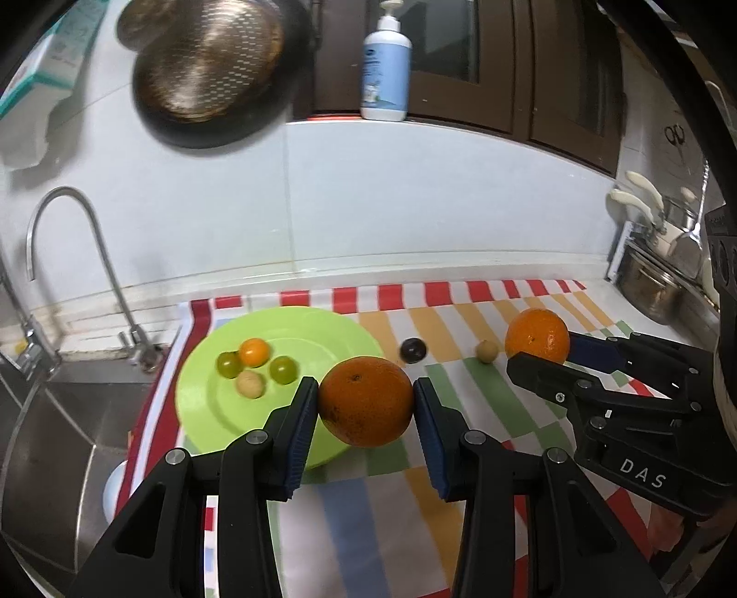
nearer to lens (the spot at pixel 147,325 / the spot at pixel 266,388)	spot at pixel 266,388
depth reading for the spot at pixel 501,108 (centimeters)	34
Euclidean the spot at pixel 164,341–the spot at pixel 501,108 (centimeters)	63
